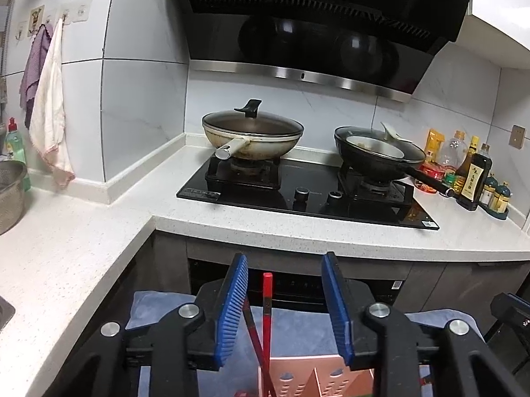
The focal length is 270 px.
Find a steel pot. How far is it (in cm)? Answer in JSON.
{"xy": [244, 132], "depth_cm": 71.3}
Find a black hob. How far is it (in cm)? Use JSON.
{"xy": [347, 202], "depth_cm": 79.6}
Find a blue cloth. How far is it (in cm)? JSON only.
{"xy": [217, 384], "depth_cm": 30.4}
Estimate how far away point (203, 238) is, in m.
0.613
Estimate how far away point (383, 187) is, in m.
0.867
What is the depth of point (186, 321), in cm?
7.4
